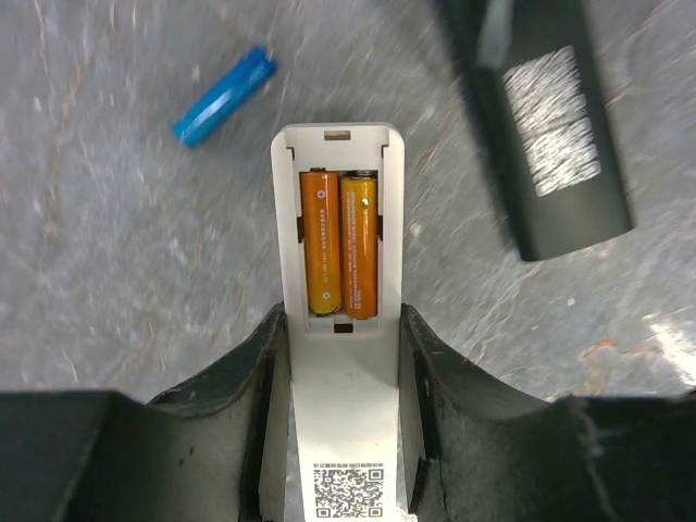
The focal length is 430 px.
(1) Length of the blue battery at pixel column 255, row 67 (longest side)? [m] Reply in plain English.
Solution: The longest visible dimension of the blue battery at pixel column 255, row 67 is 0.041 meters.
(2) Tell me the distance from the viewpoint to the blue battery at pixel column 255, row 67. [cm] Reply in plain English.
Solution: In this image, the depth of the blue battery at pixel column 255, row 67 is roughly 14.0 centimeters.
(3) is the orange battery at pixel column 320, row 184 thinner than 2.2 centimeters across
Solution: yes
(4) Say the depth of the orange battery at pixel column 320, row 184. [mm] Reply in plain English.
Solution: The range from the camera to the orange battery at pixel column 320, row 184 is 118 millimeters.
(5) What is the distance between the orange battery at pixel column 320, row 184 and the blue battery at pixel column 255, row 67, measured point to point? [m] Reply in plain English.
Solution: Between the orange battery at pixel column 320, row 184 and the blue battery at pixel column 255, row 67, the distance is 0.054 meters.
